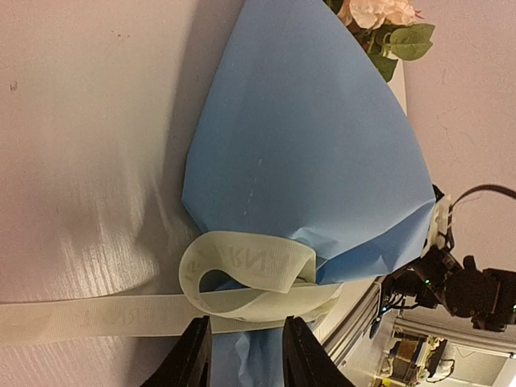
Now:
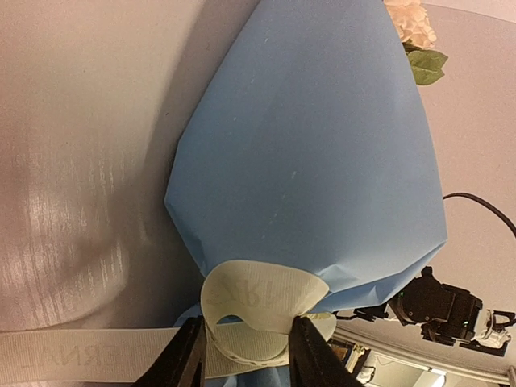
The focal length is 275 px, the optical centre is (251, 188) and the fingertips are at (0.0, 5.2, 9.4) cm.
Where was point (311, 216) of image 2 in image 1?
[280, 192]
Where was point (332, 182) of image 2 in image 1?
[292, 163]
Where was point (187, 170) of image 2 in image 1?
[193, 174]
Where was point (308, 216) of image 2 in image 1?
[277, 193]
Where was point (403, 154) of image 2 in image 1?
[358, 128]
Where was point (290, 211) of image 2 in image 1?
[262, 190]
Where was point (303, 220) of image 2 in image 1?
[274, 196]
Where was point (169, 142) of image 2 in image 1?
[180, 156]
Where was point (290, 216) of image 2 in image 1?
[264, 195]
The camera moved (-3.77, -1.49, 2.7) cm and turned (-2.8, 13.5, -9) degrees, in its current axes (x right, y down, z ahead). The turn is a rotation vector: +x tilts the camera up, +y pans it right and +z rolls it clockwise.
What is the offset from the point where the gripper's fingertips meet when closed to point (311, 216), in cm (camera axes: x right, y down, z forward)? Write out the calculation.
In image 1: (280, 192)
Lens distortion: small
Corrected for the turn = (280, 192) rotated by (2.8, -13.5, 9) degrees = (215, 178)
Disparity in x = 215 - 311 = -96 px
Pixels from centre = 215 - 251 = -36 px
Depth = (focal length * move right - pixels from centre * move ahead) / disparity = (275 * (-3.77) - (-36) * 2.7) / (-96) = (-1036.75 - (-97.2)) / (-96) = -939.55 / (-96) = 9.8 cm
Right of the camera = (x - centre x) * depth / focal length = (311 - 251) * 9.8 / 275 = 2.1 cm
Down from the camera = (y - centre y) * depth / focal length = (216 - 188) * 9.8 / 275 = 1.0 cm
From the fingertips = (right, down, depth) - fingertips = (2.1, 1.0, 9.8) - (0.0, 5.2, 9.4) = (2.1, -4.2, 0.4) cm
Between the fingers? no
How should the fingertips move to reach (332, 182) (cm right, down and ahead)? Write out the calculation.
In image 1: (292, 163)
Lens distortion: small
Corrected for the turn = (292, 163) rotated by (2.8, -13.5, 9) degrees = (232, 151)
Disparity in x = 232 - 332 = -100 px
Pixels from centre = 232 - 251 = -19 px
Depth = (focal length * move right - pixels from centre * move ahead) / disparity = (275 * (-3.77) - (-19) * 2.7) / (-100) = (-1036.75 - (-51.3)) / (-100) = -985.45 / (-100) = 9.9 cm
Right of the camera = (x - centre x) * depth / focal length = (332 - 251) * 9.9 / 275 = 2.9 cm
Down from the camera = (y - centre y) * depth / focal length = (182 - 188) * 9.9 / 275 = -0.2 cm
From the fingertips = (right, down, depth) - fingertips = (2.9, -0.2, 9.9) - (0.0, 5.2, 9.4) = (2.9, -5.4, 0.5) cm
Between the fingers? no
